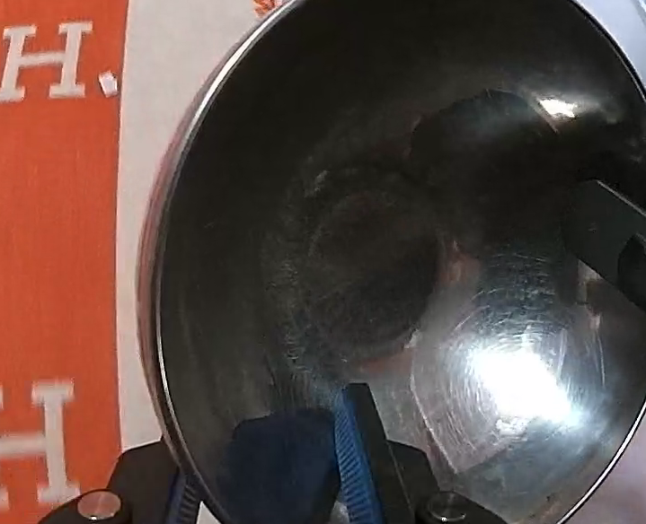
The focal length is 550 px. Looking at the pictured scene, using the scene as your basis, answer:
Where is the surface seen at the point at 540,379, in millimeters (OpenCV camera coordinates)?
(55, 29, 129)

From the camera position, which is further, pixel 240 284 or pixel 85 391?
pixel 85 391

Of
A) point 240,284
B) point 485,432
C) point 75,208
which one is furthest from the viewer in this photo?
point 75,208

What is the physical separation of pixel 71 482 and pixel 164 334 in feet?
0.45

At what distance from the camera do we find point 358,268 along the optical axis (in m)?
0.13

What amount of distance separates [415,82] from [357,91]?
0.01 metres

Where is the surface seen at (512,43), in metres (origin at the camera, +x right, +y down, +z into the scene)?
(0.041, -0.046, 0.106)

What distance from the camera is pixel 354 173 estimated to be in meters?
0.12

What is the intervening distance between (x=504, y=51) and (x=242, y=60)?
0.06m

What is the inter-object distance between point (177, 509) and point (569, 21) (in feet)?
0.38

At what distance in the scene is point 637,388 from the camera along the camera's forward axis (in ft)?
0.38

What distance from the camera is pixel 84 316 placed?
199 millimetres

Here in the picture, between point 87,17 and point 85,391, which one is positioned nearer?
point 85,391

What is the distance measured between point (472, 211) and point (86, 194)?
15.7cm

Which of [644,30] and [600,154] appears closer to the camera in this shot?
[600,154]

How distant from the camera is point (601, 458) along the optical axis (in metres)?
0.12

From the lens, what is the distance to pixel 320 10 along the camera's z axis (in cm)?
8.8

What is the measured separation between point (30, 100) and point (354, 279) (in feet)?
0.59

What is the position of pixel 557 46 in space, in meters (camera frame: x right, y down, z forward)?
(0.051, -0.045, 0.104)

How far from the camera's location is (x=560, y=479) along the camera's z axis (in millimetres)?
117

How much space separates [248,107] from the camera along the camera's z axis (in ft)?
0.30

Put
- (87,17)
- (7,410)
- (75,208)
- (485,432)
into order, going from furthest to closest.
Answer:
(87,17) > (75,208) > (7,410) > (485,432)

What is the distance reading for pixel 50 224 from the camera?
0.668ft
